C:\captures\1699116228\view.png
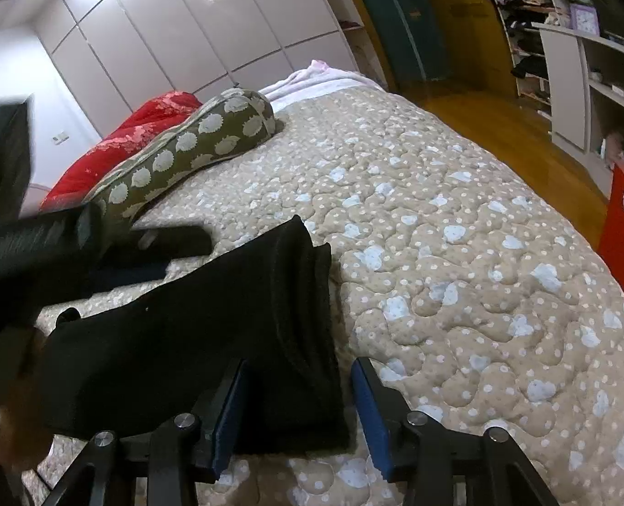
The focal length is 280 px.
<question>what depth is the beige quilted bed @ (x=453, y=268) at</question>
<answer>Seen from the camera, the beige quilted bed @ (x=453, y=268) lies at a depth of 5.1 inches.</answer>
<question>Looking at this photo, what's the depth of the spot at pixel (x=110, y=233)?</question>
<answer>The spot at pixel (x=110, y=233) is at a depth of 3.3 inches.</answer>
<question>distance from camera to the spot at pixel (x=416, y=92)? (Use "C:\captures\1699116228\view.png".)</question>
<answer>The z-distance from the camera to the spot at pixel (x=416, y=92) is 88.7 inches.</answer>
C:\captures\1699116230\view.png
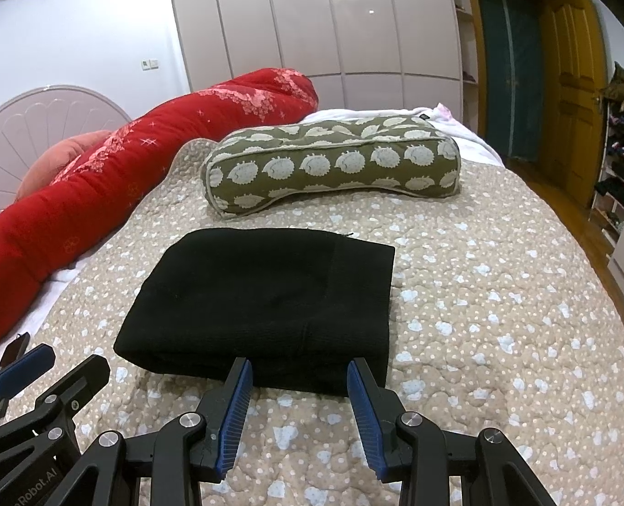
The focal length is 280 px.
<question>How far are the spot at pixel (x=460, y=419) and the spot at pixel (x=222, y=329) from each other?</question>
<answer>From the spot at pixel (x=460, y=419) to the spot at pixel (x=222, y=329) it is 7.0 inches.</answer>
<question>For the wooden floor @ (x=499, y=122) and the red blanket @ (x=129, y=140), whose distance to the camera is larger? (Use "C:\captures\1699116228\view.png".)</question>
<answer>From the camera's viewpoint, the farther of the wooden floor @ (x=499, y=122) and the red blanket @ (x=129, y=140) is the wooden floor.</answer>
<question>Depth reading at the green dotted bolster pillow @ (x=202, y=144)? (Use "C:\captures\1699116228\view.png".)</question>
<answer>The green dotted bolster pillow @ (x=202, y=144) lies at roughly 15.7 inches from the camera.</answer>
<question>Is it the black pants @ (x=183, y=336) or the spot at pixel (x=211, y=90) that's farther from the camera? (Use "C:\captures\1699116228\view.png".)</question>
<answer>In terms of distance to the camera, between the black pants @ (x=183, y=336) and the spot at pixel (x=211, y=90) the larger belongs to the spot at pixel (x=211, y=90).</answer>
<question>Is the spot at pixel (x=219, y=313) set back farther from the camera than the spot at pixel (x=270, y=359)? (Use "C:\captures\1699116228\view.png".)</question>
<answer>Yep.</answer>
